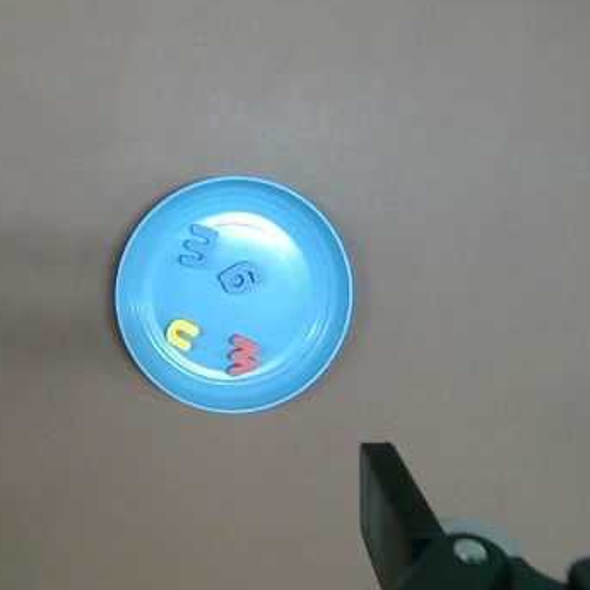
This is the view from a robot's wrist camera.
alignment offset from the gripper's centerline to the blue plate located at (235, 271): Right 0.04 metres; down 0.04 metres.
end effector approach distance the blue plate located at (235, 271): 0.40 metres.
